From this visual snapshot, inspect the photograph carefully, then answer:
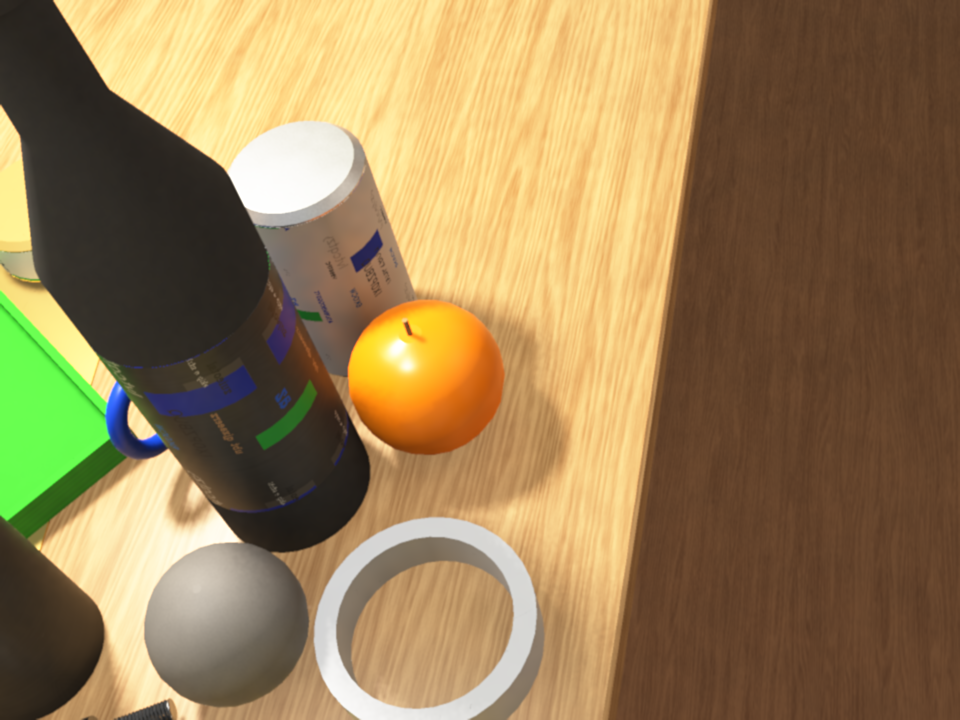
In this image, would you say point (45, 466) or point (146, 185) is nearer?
point (146, 185)

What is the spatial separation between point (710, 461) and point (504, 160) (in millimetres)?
814

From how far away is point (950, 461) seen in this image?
1323 millimetres

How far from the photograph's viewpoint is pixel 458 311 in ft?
1.690

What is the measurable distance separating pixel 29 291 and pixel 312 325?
0.722 ft

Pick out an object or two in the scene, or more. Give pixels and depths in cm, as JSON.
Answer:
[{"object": "ball", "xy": [226, 624], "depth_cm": 43.7}]

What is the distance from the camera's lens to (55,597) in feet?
1.560

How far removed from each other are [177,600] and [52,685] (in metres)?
0.090

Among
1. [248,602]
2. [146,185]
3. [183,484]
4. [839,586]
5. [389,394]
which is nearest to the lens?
[146,185]

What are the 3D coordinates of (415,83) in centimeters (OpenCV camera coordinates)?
(-4.1, -17.6, 71.0)

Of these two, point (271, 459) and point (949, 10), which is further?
point (949, 10)

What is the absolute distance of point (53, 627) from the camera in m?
0.473

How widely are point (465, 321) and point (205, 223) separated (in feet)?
0.520

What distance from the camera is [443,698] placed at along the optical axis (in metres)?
0.468

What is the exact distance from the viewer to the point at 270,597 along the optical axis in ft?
1.472

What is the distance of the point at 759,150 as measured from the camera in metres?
1.677

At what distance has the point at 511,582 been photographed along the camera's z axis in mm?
468

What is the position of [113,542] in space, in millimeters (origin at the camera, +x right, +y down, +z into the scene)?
(-179, 89, 545)
